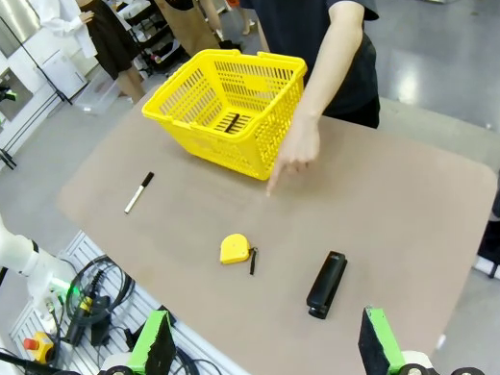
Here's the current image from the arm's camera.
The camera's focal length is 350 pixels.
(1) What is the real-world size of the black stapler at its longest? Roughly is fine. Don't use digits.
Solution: One hundred twenty-one millimetres
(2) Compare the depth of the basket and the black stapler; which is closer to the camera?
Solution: The black stapler
